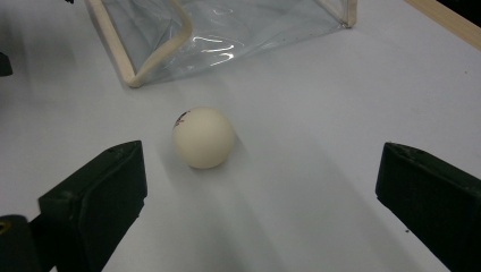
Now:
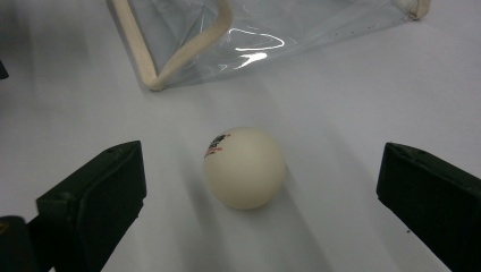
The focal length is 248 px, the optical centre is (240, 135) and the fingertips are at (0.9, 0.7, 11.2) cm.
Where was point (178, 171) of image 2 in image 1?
[154, 147]
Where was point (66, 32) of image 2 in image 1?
[56, 42]
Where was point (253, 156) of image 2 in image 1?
[209, 125]
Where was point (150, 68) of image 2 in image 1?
[129, 70]
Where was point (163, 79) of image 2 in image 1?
[141, 78]
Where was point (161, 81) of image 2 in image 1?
[139, 79]
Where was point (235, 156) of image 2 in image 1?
[195, 125]
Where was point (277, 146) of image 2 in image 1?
[227, 120]
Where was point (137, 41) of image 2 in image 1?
[118, 49]
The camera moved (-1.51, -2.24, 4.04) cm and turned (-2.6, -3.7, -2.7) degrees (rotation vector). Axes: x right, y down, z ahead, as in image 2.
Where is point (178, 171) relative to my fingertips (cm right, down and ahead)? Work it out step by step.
In image 1: (154, 147)
Lens distortion: small
Without the rotation = (154, 147) rotated by (2.6, 3.7, 2.7) degrees = (171, 132)
Parallax in y = 132 − 171 = -39 px
Pixels from centre = 132 − 135 = -3 px
Depth = (focal length × move down − pixels from centre × move ahead) / parallax = (248 × (-2.24) − (-3) × 4.04) / (-39) = (-555.52 − (-12.12)) / (-39) = -543.4 / (-39) = 13.9 cm
Right of the camera = (x − centre x) × depth / focal length = (178 − 240) × 13.9 / 248 = -3.5 cm
Down from the camera = (y − centre y) × depth / focal length = (171 − 135) × 13.9 / 248 = 2.0 cm
Offset = (right, down, depth) − fingertips = (-3.5, 2.0, 13.9) − (0.9, 0.7, 11.2) = (-4.4, 1.3, 2.7) cm
Between the fingers? no
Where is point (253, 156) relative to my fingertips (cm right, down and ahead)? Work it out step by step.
In image 1: (209, 125)
Lens distortion: small
Without the rotation = (209, 125) rotated by (2.6, 3.7, 2.7) degrees = (226, 113)
Parallax in y = 113 − 156 = -43 px
Pixels from centre = 113 − 135 = -22 px
Depth = (focal length × move down − pixels from centre × move ahead) / parallax = (248 × (-2.24) − (-22) × 4.04) / (-43) = (-555.52 − (-88.88)) / (-43) = -466.64 / (-43) = 10.9 cm
Right of the camera = (x − centre x) × depth / focal length = (253 − 240) × 10.9 / 248 = 0.6 cm
Down from the camera = (y − centre y) × depth / focal length = (156 − 135) × 10.9 / 248 = 0.9 cm
Offset = (right, down, depth) − fingertips = (0.6, 0.9, 10.9) − (0.9, 0.7, 11.2) = (-0.3, 0.2, -0.3) cm
Between the fingers? yes
